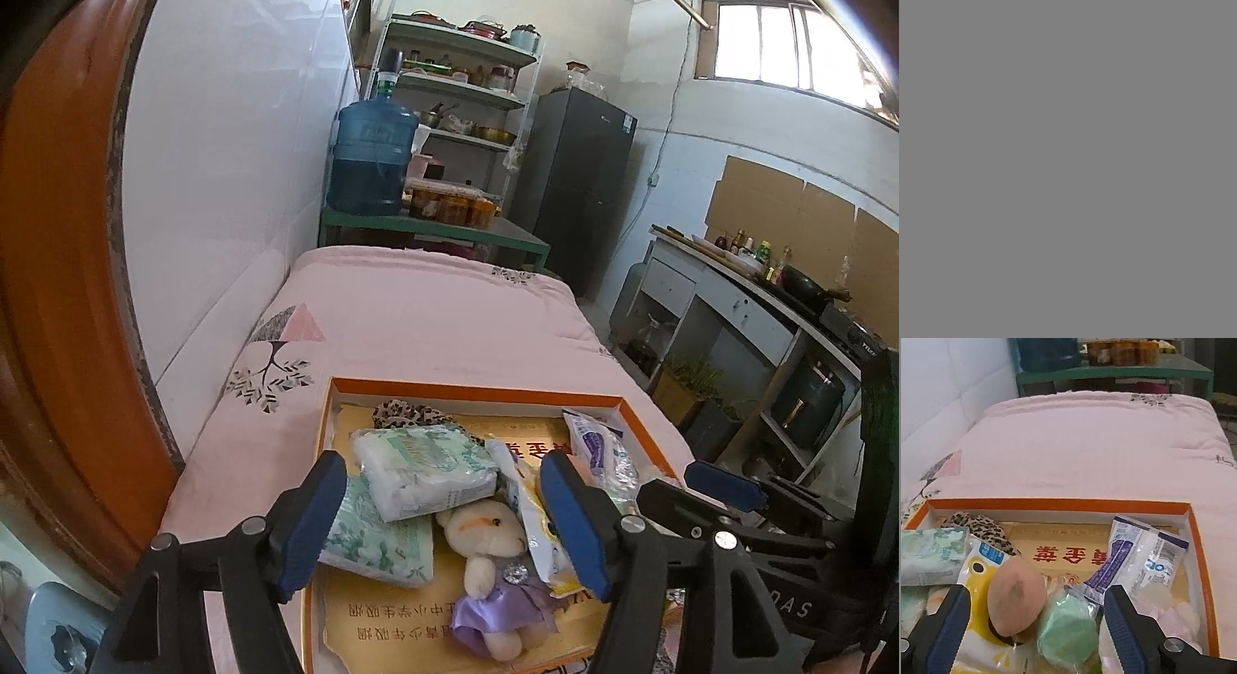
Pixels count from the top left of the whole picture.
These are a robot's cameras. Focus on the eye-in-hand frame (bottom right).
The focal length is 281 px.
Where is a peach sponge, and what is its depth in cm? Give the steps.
Pixel: (1016, 597)
Edges: (989, 584), (1039, 612)
Span in the image = sqrt((1039 - 989)**2 + (612 - 584)**2) = 57 px
Physical span ~ 3.8 cm
Distance from the camera = focal length * physical span / span in the image = 281 * 3.8 / 57 = 18.7 cm
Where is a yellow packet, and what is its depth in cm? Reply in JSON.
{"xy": [995, 654], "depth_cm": 17.0}
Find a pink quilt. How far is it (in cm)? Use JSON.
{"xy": [1112, 447], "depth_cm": 42.5}
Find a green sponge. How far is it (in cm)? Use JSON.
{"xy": [1070, 631], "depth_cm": 16.7}
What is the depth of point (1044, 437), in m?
0.485
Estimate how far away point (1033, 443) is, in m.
0.476
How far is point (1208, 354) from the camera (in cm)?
151.6
